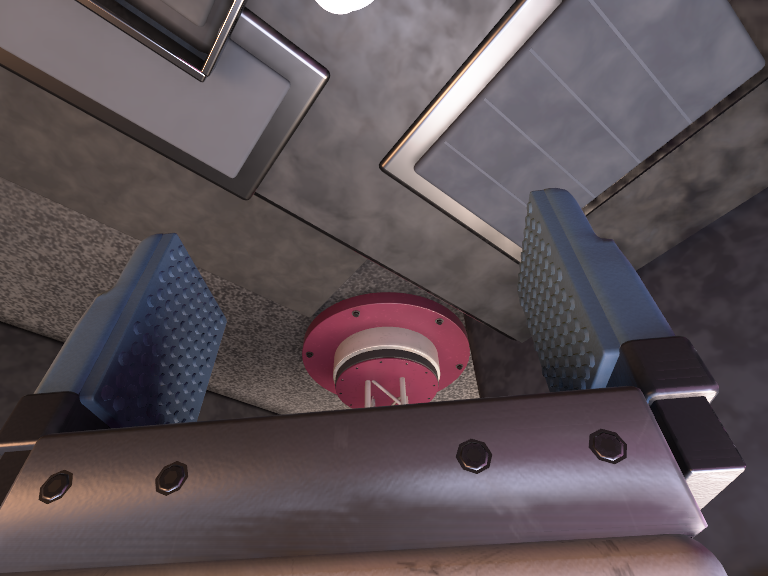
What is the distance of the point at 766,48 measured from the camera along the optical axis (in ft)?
1.462

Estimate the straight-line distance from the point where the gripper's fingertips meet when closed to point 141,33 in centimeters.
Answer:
39.4

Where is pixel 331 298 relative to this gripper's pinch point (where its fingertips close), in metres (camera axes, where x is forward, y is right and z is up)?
(1.205, -0.151, -0.039)

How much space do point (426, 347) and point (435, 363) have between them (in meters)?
0.059

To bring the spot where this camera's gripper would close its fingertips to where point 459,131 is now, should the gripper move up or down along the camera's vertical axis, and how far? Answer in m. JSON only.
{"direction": "up", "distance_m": 0.165}

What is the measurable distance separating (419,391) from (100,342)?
54.04 inches

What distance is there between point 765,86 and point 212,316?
2.044 feet

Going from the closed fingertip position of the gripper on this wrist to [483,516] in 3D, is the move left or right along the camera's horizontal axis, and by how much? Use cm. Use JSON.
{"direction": "right", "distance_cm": 2.0}

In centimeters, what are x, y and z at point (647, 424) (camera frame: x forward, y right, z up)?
(6.1, 3.6, -1.9)

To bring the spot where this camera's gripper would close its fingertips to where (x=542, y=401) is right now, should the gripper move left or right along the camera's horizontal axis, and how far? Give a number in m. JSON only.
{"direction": "right", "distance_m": 0.031}

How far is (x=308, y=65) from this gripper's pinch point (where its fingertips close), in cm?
39.3

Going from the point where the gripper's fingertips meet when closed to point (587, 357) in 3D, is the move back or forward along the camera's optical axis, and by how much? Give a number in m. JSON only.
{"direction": "back", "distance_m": 0.047}

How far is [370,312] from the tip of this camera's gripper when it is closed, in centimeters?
118.8

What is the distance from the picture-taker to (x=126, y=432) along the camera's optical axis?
0.070m

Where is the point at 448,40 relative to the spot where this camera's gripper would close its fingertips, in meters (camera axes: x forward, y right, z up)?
(0.311, 0.072, 0.240)

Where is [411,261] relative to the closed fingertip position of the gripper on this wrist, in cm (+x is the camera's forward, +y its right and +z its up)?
(51.8, 4.8, 3.2)

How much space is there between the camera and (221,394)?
1.701m

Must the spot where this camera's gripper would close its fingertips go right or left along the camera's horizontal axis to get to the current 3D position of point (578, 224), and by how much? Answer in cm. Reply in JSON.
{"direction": "right", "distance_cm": 5.2}

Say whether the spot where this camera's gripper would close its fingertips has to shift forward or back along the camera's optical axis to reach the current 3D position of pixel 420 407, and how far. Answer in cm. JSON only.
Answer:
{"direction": "back", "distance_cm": 6.4}

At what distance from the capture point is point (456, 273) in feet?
2.192
